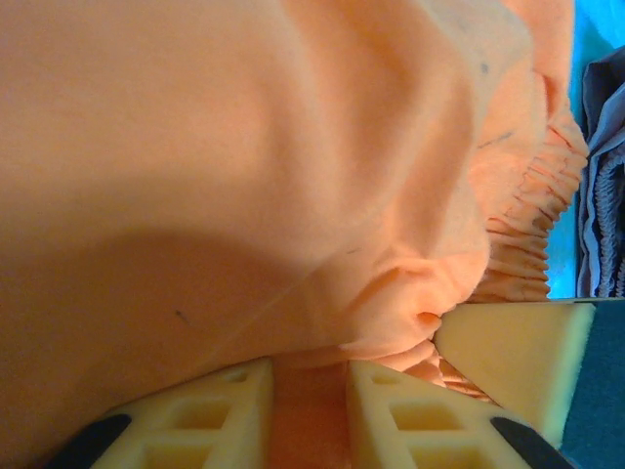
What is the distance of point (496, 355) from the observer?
0.347 feet

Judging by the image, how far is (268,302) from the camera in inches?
3.32

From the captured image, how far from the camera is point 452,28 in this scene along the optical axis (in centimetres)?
9.8

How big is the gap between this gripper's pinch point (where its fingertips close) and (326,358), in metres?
0.006

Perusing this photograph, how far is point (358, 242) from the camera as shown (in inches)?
3.74

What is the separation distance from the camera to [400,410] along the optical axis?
0.070 meters

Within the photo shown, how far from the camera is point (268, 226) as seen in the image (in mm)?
81

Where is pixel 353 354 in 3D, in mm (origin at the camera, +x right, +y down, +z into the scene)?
(12, 29, 97)

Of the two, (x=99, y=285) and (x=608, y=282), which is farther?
(x=608, y=282)

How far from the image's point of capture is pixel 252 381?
7.7cm

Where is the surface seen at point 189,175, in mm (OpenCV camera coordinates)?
(-22, -12, 74)

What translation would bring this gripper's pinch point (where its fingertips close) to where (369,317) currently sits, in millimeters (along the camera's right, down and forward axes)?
(15, -14, 3)

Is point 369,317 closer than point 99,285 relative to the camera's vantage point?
No

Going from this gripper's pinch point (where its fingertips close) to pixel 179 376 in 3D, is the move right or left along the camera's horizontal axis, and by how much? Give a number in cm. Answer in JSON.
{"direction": "left", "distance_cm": 2.6}

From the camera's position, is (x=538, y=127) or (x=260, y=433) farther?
(x=538, y=127)

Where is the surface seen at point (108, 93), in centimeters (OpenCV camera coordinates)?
(-3.5, -2.5, 6.7)

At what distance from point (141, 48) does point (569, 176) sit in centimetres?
17.3

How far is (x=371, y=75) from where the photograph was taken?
0.092 metres

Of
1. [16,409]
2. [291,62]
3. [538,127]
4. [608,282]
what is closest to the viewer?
[16,409]

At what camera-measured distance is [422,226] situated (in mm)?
104

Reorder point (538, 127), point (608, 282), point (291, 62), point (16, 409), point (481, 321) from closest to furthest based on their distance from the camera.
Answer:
1. point (16, 409)
2. point (291, 62)
3. point (481, 321)
4. point (538, 127)
5. point (608, 282)

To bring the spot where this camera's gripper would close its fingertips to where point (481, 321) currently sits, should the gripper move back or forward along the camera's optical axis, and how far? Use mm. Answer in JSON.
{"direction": "forward", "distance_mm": 20}

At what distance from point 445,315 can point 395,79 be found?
0.245 feet

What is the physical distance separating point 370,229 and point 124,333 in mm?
59

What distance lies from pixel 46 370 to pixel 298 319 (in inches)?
1.94

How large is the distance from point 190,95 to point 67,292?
0.137ft
